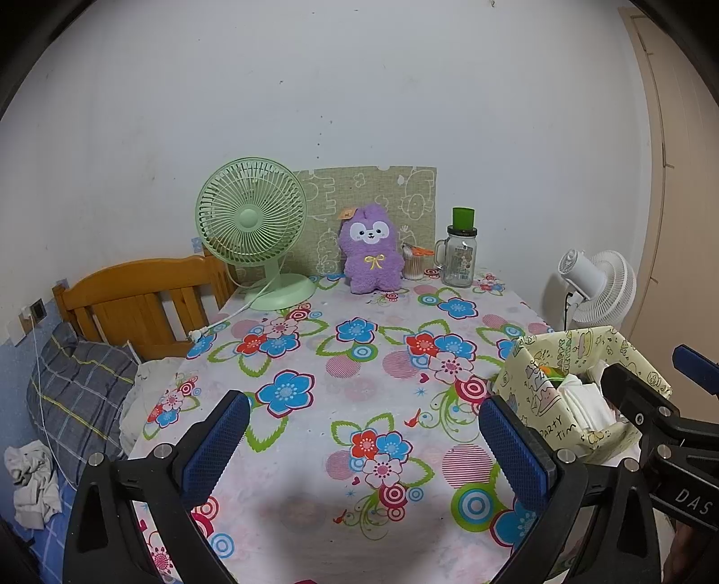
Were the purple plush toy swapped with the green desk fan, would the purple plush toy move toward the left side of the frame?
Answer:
yes
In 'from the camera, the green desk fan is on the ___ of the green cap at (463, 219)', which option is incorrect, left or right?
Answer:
right
